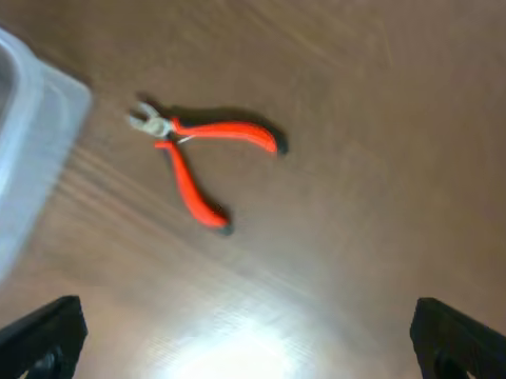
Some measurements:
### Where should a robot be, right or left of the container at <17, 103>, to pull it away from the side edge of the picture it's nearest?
Right.

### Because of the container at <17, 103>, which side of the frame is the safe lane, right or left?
Right.

